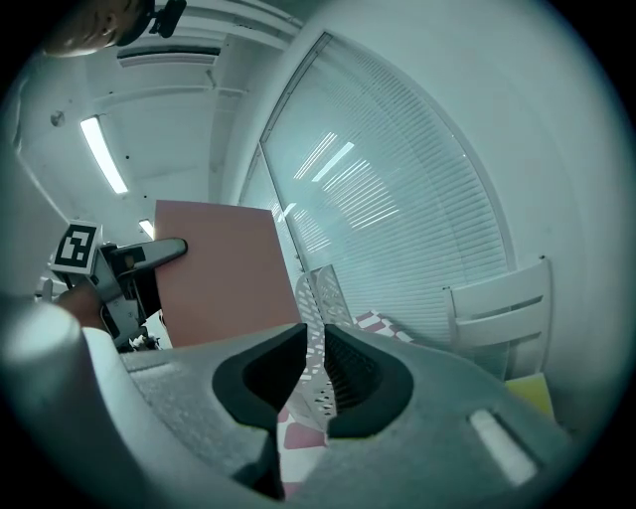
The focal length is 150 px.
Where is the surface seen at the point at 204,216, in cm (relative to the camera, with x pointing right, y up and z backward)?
(-19.1, 6.0, -22.0)

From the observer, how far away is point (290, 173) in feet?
3.29

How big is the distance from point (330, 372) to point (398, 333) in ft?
1.58

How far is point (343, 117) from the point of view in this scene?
1.940ft

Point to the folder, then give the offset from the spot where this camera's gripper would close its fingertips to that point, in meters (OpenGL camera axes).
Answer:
(224, 273), offset (-0.142, 0.016, -0.115)

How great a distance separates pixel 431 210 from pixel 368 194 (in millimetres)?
275

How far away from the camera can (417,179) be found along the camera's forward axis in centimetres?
45.6

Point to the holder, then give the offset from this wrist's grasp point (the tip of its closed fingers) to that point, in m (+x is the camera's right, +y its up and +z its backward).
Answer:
(320, 298), offset (0.021, -0.091, -0.334)

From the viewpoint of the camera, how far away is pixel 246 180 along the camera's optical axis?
66.01 inches

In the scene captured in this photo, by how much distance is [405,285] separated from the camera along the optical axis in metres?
0.59

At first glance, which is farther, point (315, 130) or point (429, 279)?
point (315, 130)

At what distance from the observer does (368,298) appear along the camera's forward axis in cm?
75.7

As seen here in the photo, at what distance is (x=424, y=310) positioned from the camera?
0.54m

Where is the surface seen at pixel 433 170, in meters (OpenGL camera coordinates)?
(0.408, 0.280, -0.404)

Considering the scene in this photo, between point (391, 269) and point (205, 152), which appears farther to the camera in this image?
point (205, 152)

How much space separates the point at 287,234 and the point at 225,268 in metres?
0.97

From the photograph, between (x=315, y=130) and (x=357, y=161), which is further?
(x=315, y=130)

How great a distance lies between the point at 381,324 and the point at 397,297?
0.529 feet

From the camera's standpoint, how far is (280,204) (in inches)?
46.22
